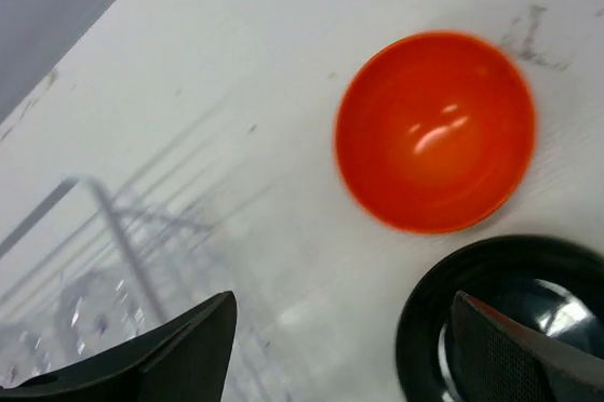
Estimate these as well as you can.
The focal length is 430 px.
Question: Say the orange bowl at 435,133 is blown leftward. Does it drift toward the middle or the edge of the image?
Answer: the middle

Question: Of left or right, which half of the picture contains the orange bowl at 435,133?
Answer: right

